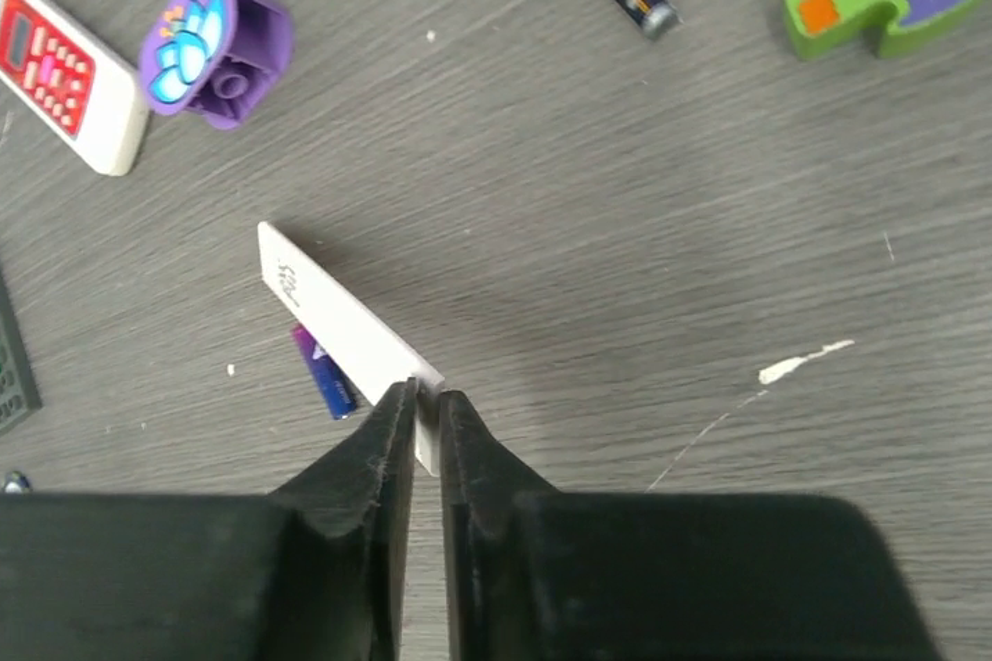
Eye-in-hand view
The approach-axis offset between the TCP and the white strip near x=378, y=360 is 2.2 cm.
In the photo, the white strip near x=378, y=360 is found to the left of the gripper.
